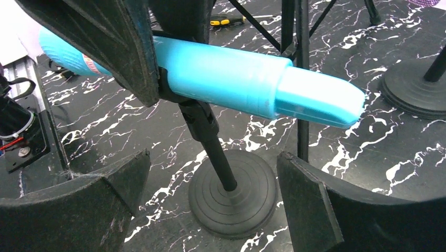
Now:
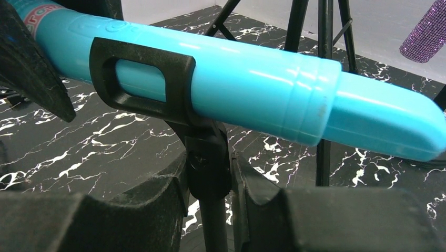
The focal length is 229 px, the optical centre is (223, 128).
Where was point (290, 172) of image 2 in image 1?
[286, 126]
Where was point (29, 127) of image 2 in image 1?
[79, 96]
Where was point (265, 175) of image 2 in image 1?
[263, 128]
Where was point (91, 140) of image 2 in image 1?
[124, 105]
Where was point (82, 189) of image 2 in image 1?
[119, 143]
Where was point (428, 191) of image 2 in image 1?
[423, 141]
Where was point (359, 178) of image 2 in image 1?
[353, 130]
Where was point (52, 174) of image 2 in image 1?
[98, 132]
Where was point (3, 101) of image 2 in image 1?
[60, 76]
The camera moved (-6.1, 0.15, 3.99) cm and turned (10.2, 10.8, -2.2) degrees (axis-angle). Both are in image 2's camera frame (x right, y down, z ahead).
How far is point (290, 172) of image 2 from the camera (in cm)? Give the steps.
Same point in image 1: (286, 126)
Lens distortion: small
With the camera's turn undone = (286, 126) rotated by (-10.2, -10.8, 2.2) degrees = (241, 168)
Parallax in x = 241 − 290 = -49 px
Pixels from centre = 241 − 223 = 18 px
Depth = (focal length × move right − pixels from centre × move ahead) / parallax = (229 × (-6.1) − 18 × 3.99) / (-49) = (-1396.9 − 71.82) / (-49) = -1468.72 / (-49) = 30.0 cm
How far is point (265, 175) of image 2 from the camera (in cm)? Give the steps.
Same point in image 1: (263, 128)
Lens distortion: small
With the camera's turn undone = (263, 128) rotated by (-10.2, -10.8, 2.2) degrees = (219, 170)
Parallax in x = 219 − 265 = -46 px
Pixels from centre = 219 − 223 = -4 px
Depth = (focal length × move right − pixels from centre × move ahead) / parallax = (229 × (-6.1) − (-4) × 3.99) / (-46) = (-1396.9 − (-15.96)) / (-46) = -1380.94 / (-46) = 30.0 cm
